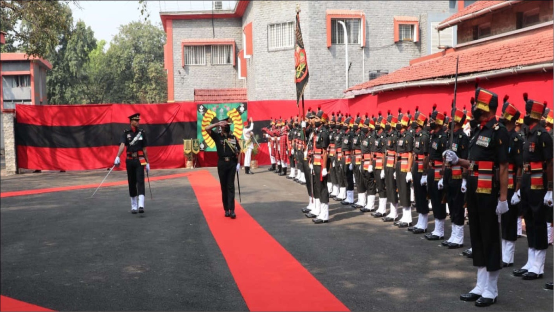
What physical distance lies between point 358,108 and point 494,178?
56.6ft

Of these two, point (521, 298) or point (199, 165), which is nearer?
point (521, 298)

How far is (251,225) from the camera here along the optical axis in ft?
37.4

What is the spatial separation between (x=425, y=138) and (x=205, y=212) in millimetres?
5172

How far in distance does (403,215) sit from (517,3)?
1115 cm

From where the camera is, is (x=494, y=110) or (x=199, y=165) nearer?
(x=494, y=110)

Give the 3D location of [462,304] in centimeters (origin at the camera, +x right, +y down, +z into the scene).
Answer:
(203, 162, 640)

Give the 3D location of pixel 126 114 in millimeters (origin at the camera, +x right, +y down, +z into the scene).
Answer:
(-6393, -1762, 24875)

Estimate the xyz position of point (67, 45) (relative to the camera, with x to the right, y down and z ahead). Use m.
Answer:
(-22.20, -11.70, 62.19)

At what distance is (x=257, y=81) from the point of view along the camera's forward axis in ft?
102

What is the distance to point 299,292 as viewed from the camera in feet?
22.3

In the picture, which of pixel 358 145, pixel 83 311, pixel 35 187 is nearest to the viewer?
pixel 83 311

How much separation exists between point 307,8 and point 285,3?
4.69 feet

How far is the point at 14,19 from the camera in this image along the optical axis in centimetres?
2116

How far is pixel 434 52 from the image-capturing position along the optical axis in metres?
29.8

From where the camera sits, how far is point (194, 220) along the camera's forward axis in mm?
11977

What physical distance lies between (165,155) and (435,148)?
17092 mm

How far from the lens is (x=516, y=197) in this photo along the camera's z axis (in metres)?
7.78

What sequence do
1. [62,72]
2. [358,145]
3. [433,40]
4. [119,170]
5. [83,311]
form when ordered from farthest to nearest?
[62,72]
[433,40]
[119,170]
[358,145]
[83,311]

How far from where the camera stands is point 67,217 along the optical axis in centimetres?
1260

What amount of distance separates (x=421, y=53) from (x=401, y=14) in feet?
7.62

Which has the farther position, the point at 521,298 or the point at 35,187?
the point at 35,187

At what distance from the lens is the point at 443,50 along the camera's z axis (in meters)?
23.3
